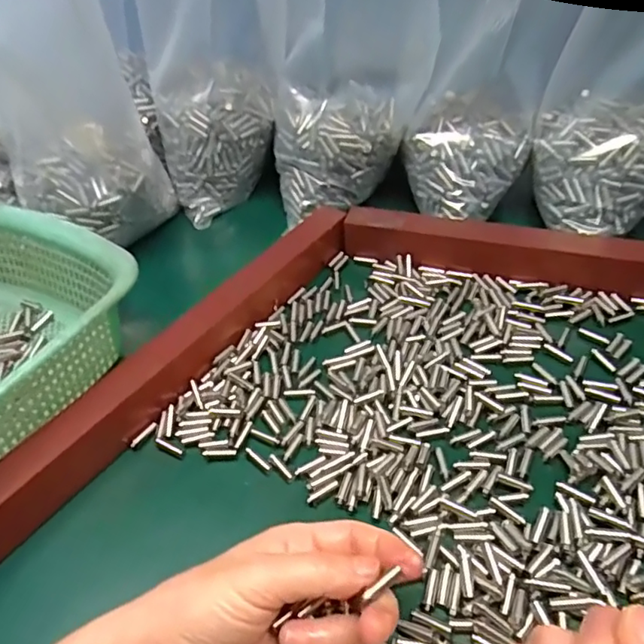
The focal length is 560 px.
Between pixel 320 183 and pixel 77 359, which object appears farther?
pixel 320 183

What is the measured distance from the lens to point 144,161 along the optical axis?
1.599 feet

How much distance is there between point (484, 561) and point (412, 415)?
97 mm

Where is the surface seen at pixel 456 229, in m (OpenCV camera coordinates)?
(0.110, -0.076, 0.464)

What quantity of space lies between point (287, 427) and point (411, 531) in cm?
10.0

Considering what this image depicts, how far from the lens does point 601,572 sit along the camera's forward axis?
285 millimetres

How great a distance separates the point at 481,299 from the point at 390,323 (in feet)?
0.247

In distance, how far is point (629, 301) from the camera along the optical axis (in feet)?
1.395

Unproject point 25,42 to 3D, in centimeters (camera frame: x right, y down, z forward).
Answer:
(-22.3, -20.9, 41.6)

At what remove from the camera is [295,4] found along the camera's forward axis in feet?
1.472

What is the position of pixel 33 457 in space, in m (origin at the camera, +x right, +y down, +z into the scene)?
(-0.162, 0.076, 0.314)

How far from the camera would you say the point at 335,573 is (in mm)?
232

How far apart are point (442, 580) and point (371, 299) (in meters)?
0.218

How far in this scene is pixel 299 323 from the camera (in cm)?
43.0

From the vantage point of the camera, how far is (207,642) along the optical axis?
0.220m

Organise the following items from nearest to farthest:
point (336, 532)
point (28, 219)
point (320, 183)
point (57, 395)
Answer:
1. point (336, 532)
2. point (57, 395)
3. point (28, 219)
4. point (320, 183)

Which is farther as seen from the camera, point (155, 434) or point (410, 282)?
point (410, 282)

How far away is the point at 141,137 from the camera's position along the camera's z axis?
0.483 meters

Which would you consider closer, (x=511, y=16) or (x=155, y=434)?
(x=155, y=434)

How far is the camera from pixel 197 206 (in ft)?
1.779

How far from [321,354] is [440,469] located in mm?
120

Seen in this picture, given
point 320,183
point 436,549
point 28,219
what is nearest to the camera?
point 436,549

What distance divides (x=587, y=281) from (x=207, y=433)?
0.998ft
